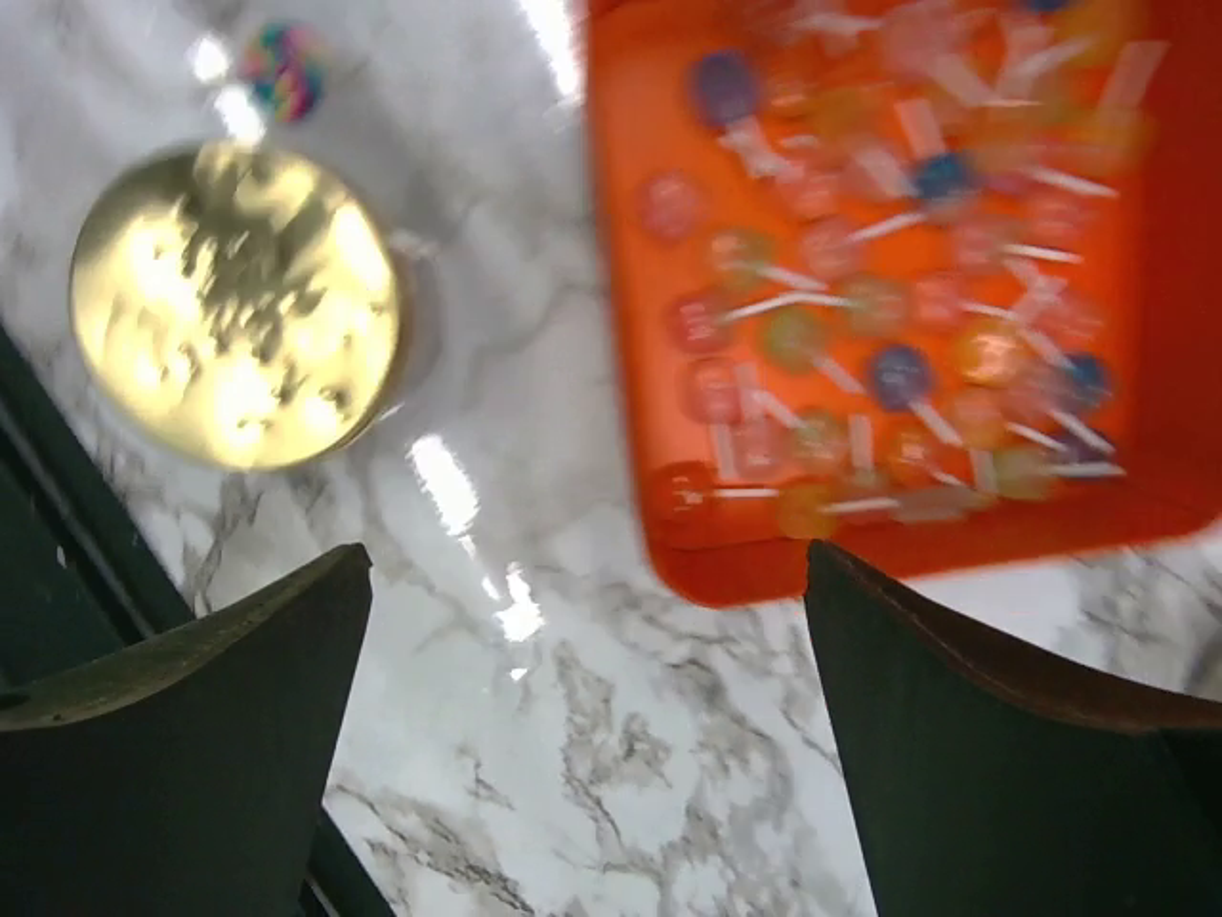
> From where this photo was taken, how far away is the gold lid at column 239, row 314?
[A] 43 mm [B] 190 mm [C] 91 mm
[B]
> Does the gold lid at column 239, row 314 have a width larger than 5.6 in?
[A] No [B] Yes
[A]
